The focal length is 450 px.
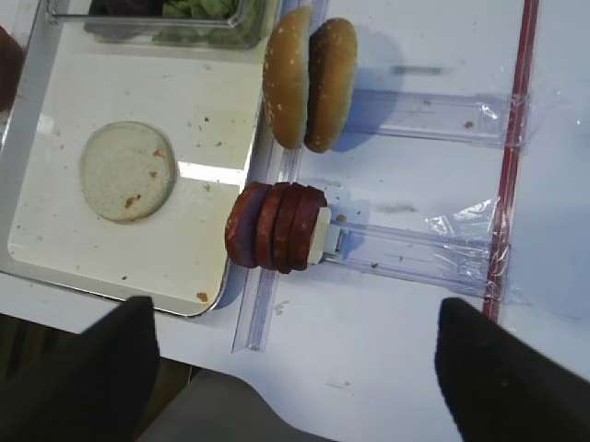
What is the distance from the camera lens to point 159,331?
15.11 inches

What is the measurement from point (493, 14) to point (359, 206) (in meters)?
0.180

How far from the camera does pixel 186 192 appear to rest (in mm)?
395

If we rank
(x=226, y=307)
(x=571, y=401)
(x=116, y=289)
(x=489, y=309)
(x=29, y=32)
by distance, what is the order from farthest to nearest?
1. (x=29, y=32)
2. (x=116, y=289)
3. (x=226, y=307)
4. (x=489, y=309)
5. (x=571, y=401)

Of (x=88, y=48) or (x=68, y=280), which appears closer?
(x=68, y=280)

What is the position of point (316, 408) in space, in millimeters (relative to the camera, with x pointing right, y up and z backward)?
(14, -151, -338)

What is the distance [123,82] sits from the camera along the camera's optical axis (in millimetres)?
433

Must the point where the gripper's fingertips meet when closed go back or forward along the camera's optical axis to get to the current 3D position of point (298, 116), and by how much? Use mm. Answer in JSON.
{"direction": "forward", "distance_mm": 166}

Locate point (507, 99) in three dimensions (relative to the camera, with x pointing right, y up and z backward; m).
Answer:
(0.156, 0.080, -0.338)

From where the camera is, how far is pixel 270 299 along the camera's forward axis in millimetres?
362

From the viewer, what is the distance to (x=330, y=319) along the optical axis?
13.64 inches

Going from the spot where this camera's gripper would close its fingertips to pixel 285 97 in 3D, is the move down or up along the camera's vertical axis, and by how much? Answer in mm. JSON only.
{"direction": "up", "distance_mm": 101}

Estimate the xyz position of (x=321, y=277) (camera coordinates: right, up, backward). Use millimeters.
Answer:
(19, -56, -354)

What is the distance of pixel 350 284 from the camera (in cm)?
34.7

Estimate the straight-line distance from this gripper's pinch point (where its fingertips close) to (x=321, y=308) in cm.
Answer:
23.6

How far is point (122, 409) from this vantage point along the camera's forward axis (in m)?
0.099

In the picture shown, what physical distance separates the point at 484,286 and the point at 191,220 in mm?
239

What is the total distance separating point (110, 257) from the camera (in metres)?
0.406

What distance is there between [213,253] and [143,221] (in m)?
0.075

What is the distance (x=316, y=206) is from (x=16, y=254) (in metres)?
0.313

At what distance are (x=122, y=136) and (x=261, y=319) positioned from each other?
205mm

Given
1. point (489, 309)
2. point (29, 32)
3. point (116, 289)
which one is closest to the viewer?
point (489, 309)

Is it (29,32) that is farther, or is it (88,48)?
(29,32)

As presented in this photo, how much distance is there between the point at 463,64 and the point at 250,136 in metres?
0.180

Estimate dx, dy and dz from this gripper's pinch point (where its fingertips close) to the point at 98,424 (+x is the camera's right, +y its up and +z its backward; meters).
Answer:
(-0.039, -0.010, 0.031)

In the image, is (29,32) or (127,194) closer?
(127,194)

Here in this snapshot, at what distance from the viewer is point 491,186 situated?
33.1 centimetres
